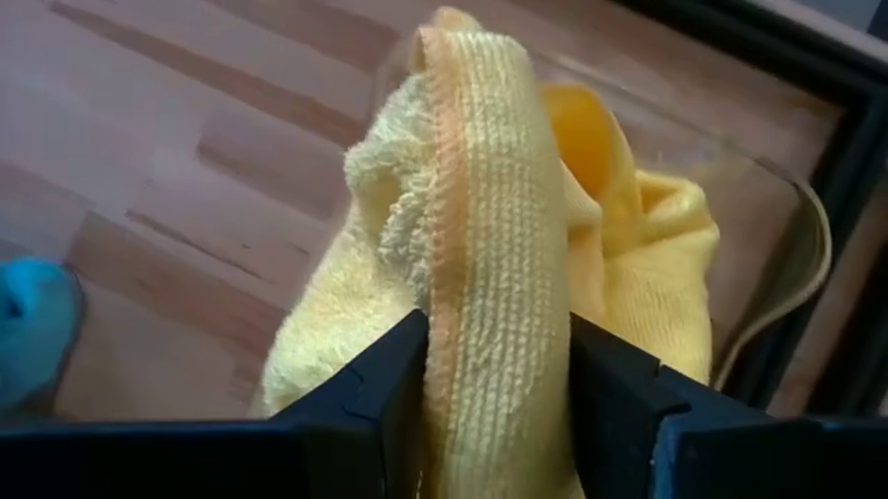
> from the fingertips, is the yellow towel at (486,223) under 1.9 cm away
No.
